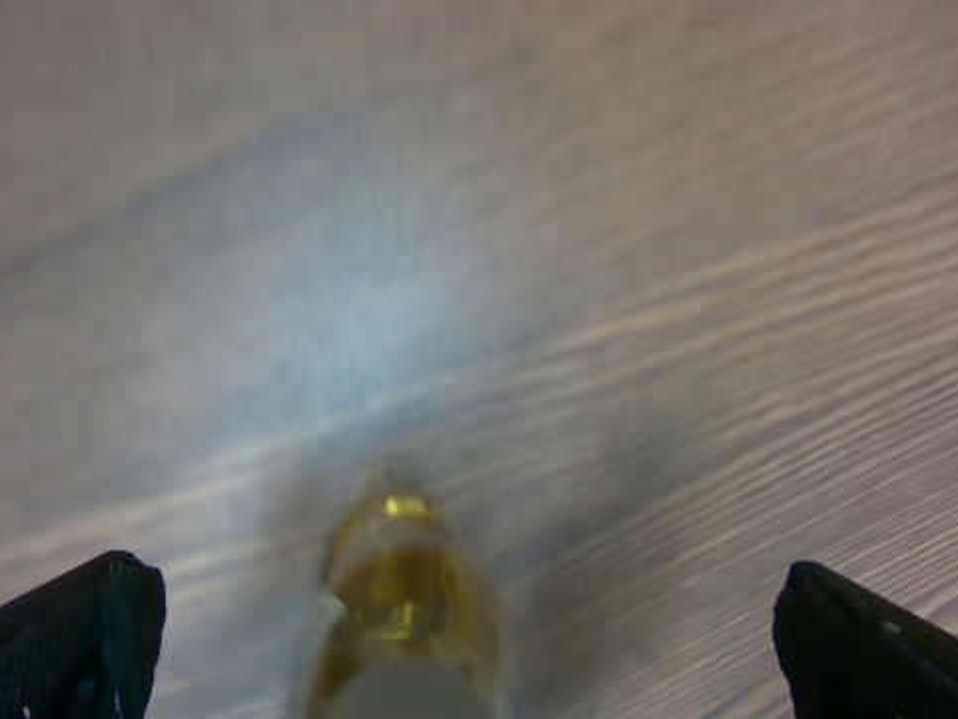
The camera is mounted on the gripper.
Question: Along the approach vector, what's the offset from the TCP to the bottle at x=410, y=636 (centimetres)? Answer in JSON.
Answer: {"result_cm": 10.4}

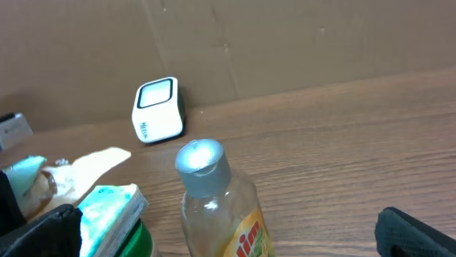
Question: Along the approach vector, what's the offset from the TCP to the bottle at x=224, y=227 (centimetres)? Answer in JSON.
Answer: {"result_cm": 6.7}

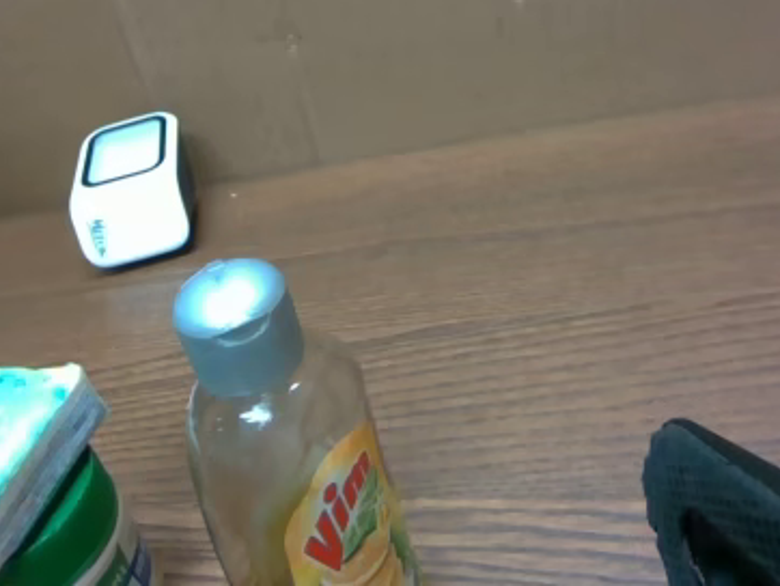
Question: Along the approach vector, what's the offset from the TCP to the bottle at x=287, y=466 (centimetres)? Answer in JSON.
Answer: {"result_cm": 6.7}

